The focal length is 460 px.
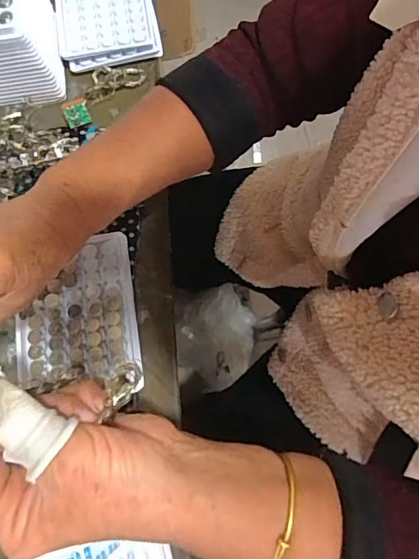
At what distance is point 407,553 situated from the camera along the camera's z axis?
287 mm

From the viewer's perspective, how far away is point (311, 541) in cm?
27.7

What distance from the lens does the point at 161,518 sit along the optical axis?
10.01 inches

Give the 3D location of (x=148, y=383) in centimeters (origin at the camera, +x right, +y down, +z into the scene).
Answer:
(-4.9, 8.0, 40.6)

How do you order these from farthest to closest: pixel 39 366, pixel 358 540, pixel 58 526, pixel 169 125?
1. pixel 39 366
2. pixel 169 125
3. pixel 358 540
4. pixel 58 526

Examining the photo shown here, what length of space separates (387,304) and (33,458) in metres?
0.218

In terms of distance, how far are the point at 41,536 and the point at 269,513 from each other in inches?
4.47

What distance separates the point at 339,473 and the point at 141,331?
7.31 inches

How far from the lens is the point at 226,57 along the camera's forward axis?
1.086 feet

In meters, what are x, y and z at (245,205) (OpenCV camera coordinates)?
(0.047, -0.099, 0.576)

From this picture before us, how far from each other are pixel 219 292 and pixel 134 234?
0.554 metres

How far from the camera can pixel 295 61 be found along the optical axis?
303 millimetres

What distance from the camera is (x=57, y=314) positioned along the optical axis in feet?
1.294

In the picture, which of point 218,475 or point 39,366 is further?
point 39,366

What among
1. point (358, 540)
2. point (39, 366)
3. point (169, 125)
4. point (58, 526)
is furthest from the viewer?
point (39, 366)

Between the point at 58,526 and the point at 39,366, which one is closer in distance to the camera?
the point at 58,526

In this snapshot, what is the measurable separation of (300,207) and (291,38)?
8.91 inches

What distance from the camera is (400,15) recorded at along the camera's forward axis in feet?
0.661

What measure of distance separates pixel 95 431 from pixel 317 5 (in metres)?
0.293

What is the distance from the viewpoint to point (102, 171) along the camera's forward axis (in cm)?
30.7

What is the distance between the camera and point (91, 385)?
293mm

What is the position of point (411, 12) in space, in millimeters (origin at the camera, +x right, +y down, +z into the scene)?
(100, -131, 197)
